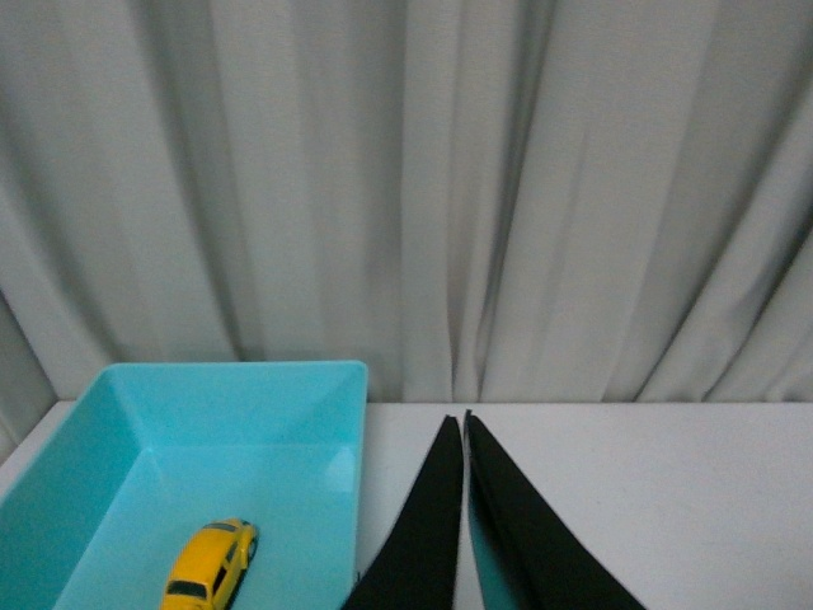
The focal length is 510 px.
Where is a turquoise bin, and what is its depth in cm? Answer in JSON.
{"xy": [154, 472], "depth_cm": 48.2}
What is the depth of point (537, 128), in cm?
37.8
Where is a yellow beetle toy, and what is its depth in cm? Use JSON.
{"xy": [212, 567], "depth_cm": 35.7}
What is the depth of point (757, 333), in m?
0.501
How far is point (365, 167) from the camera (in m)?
0.416
